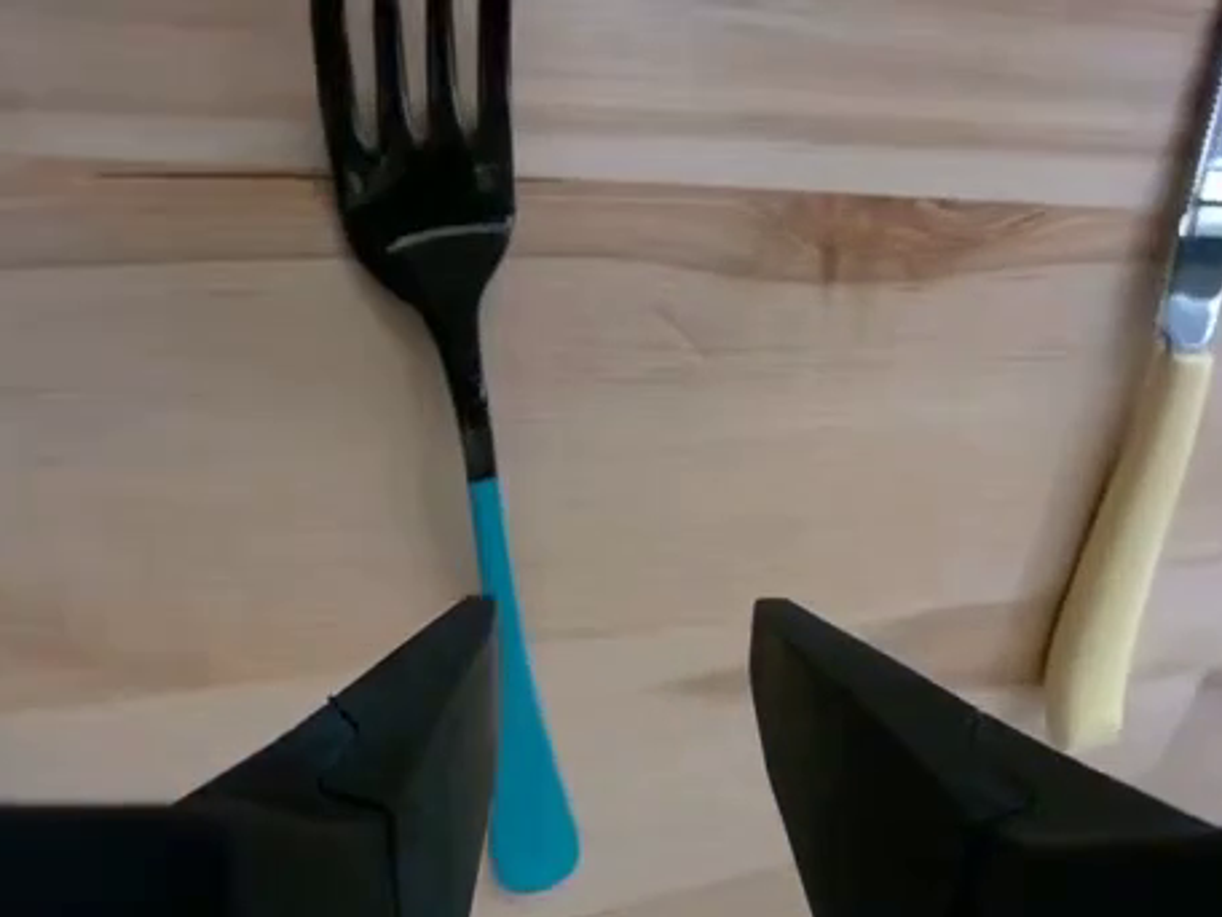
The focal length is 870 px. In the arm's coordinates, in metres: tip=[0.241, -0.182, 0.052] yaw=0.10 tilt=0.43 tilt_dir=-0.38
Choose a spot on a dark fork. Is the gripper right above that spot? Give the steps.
Dark fork: pixel (454, 349)
Where the gripper would land: (502, 450)
Gap right in the image ≈ -0.008 m
Gap up in the image ≈ 0.021 m
Image right, in the arm's axes = (cos(yaw), sin(yaw)) = (cos(0.10), sin(0.10)) = (0.995, 0.100)
Image up, in the arm's axes = (-sin(yaw), cos(yaw)) = (-0.100, 0.995)
Move = gap right × image right + gap up × image up = -0.008 × (0.995, 0.100) + 0.021 × (-0.100, 0.995) = (-0.010, 0.020) m
Goal = tip + move = (0.241, -0.182) + (-0.010, 0.020) = (0.231, -0.162) m
Length of the move = √((-0.010)² + 0.020²) = 0.022 m
Lined up (within 0.02 m)? 0.022 ≥ 0.02, so no
